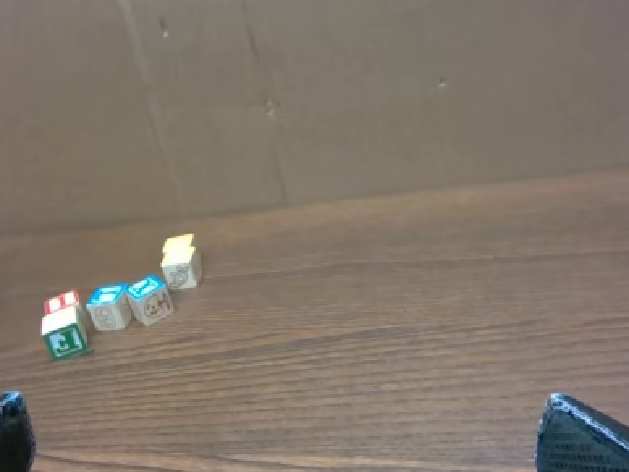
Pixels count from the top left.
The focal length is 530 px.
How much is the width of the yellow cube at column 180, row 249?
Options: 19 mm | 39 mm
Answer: 39 mm
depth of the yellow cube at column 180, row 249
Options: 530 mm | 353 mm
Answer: 530 mm
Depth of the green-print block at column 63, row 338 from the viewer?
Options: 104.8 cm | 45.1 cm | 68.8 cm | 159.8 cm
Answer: 45.1 cm
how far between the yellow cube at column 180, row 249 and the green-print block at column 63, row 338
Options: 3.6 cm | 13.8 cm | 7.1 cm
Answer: 13.8 cm
